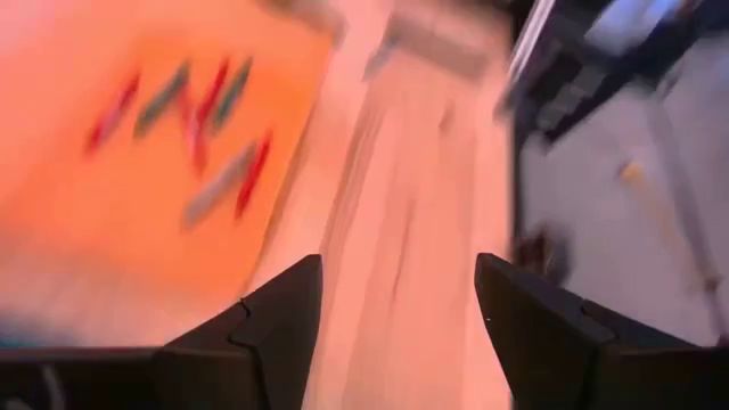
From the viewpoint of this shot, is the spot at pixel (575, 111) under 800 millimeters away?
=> Yes.
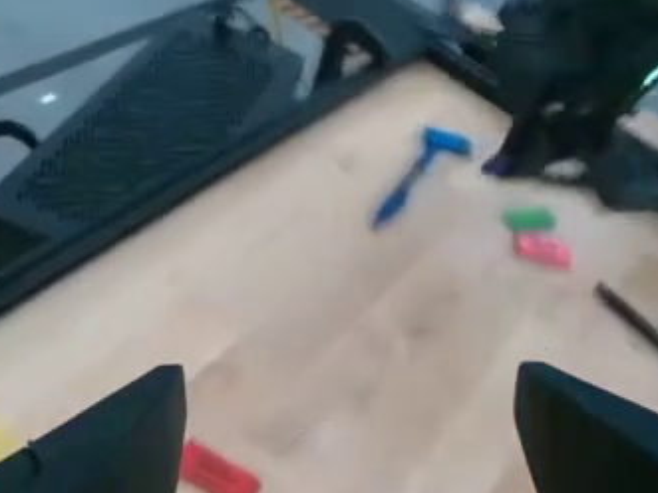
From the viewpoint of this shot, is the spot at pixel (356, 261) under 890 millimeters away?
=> Yes.
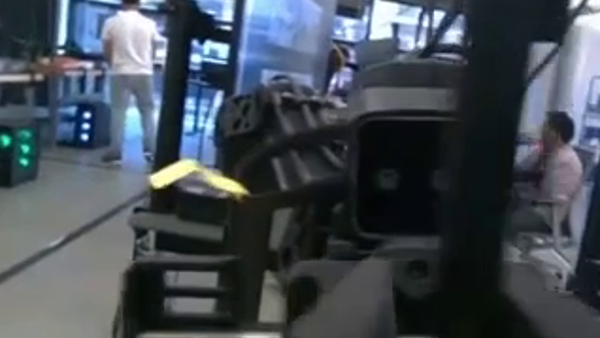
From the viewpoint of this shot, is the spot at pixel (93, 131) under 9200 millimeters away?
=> Yes.
